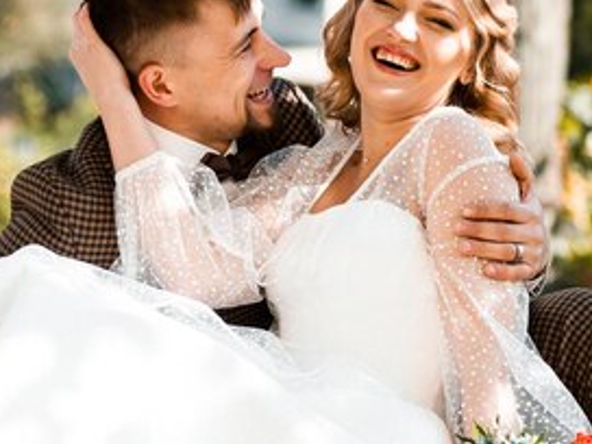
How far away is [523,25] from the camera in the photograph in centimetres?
711

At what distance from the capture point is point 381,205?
4145 millimetres

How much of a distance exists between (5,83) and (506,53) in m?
41.4

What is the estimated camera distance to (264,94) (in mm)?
4591

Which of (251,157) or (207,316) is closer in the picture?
(207,316)

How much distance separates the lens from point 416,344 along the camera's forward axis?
4074 millimetres

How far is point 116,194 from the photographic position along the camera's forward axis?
14.1 ft

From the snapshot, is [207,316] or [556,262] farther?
[556,262]

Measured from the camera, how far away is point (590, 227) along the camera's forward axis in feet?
29.4

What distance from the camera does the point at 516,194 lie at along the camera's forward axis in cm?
410

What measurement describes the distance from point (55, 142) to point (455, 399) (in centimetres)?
1829

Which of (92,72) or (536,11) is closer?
(92,72)

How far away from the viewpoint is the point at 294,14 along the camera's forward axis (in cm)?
3380

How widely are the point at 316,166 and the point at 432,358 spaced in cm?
62

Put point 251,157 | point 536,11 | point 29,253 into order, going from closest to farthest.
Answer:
point 29,253
point 251,157
point 536,11

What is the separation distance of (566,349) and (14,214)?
1.30 m

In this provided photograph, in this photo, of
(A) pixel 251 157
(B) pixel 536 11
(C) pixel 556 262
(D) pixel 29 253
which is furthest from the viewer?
(C) pixel 556 262

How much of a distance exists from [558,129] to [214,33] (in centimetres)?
374

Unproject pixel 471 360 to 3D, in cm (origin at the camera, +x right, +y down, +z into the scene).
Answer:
(36, 28, 398)

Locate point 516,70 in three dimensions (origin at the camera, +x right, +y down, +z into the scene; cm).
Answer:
(51, -35, 452)

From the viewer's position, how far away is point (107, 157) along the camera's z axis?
14.7 feet

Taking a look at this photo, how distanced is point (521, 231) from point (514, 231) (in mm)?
16

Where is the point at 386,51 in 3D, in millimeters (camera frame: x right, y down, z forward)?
(197, -372, 4270)
